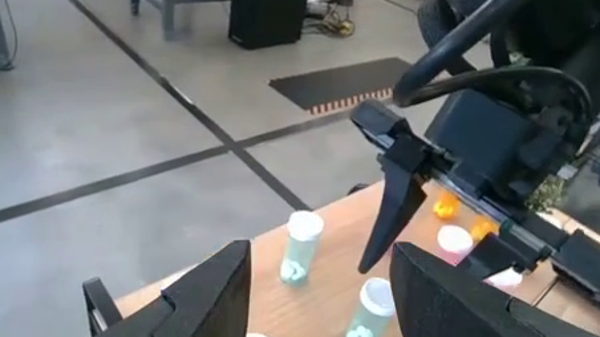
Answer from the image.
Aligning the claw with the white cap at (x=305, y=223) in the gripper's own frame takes 0.2 cm to the right and 8.2 cm down.
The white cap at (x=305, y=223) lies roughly 21.8 cm from the fingertips.
